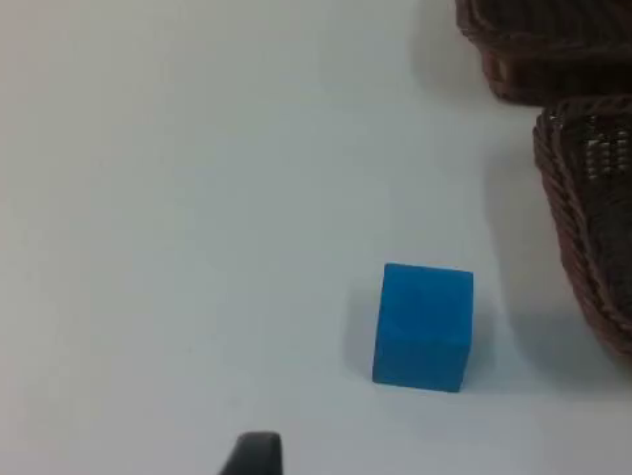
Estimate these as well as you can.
Locate a blue cube and estimate the distance from the camera (inches). Format: JSON
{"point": [422, 328], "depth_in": 16.5}

Depth of the point at (425, 239) from the viewer? Give it in inches. Format: JSON
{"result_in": 20.5}

Depth estimate for the point at (196, 408), please. Give it in inches. Format: JSON
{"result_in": 17.4}

